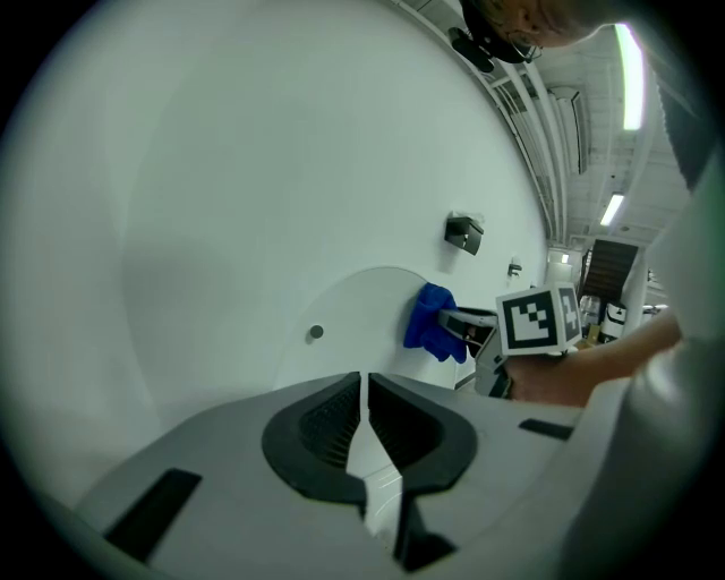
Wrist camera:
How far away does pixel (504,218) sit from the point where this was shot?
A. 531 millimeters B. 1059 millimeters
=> B
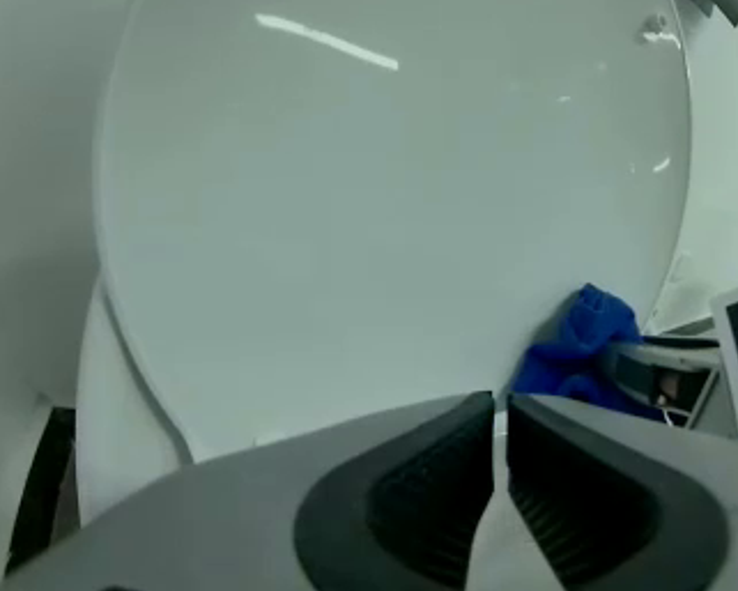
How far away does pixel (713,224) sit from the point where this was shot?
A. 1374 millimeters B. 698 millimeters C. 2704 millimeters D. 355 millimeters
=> B
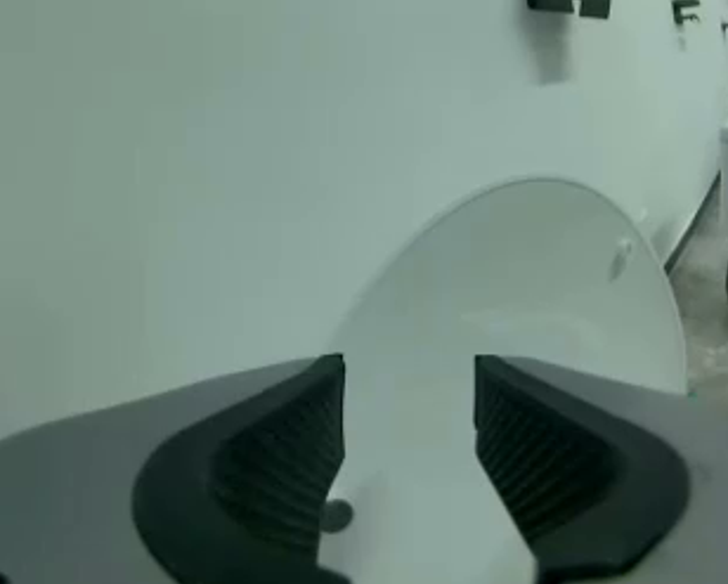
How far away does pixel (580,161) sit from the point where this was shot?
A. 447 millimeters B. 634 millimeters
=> B
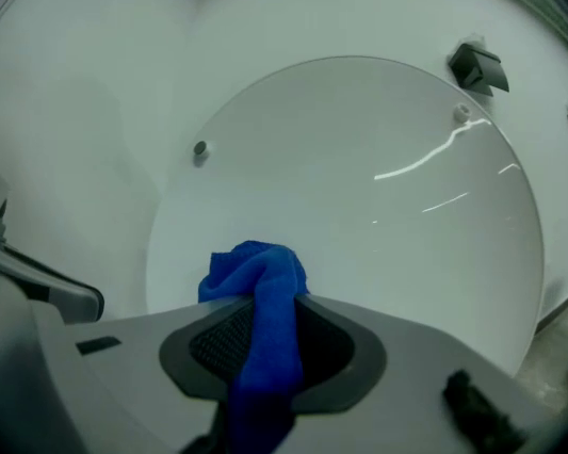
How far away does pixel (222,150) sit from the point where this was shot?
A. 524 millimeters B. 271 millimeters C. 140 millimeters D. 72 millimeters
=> C
